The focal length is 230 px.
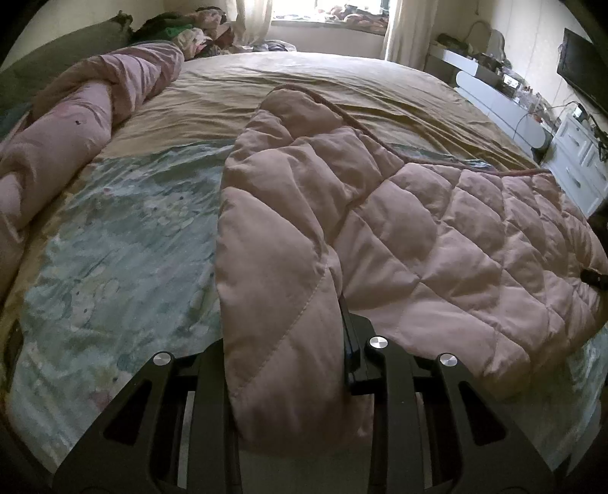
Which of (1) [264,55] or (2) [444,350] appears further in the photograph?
(1) [264,55]

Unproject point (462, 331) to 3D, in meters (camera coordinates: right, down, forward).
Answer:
(0.099, 0.056, 0.114)

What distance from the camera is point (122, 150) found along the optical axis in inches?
15.74

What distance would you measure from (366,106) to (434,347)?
58.4cm

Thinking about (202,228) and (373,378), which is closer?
(373,378)

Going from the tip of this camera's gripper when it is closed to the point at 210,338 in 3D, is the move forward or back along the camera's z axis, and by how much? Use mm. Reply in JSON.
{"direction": "forward", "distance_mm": 67}

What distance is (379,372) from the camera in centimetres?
6.4

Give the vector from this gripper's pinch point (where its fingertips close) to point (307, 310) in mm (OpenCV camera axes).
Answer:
(2, -10, -48)

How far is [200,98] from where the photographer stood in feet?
1.82

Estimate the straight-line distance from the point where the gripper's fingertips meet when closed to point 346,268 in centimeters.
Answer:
3.5

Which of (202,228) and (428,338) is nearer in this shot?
(428,338)

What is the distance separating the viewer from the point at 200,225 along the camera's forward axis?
0.29 meters

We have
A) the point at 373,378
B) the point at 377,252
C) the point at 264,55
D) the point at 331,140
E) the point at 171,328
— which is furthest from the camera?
the point at 264,55

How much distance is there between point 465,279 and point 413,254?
0.05m

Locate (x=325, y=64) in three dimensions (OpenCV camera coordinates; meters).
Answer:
(0.096, -0.812, 0.839)

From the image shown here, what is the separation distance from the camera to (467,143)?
1.502ft

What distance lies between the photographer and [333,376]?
0.07 metres

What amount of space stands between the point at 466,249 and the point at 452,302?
0.05m

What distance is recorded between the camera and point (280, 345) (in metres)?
0.07

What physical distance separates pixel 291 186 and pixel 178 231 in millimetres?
231

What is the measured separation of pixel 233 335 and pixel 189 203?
29.5cm

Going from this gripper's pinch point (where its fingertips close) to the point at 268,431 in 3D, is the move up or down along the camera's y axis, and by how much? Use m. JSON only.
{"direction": "down", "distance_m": 0.025}

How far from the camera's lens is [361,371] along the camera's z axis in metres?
0.06

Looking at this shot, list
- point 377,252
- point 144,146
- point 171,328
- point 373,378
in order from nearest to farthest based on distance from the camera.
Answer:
point 373,378
point 377,252
point 171,328
point 144,146

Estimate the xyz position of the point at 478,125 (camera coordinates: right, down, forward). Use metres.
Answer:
(0.635, -0.423, 0.590)

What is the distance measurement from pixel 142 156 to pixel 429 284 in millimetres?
527

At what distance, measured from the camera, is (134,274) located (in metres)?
0.24
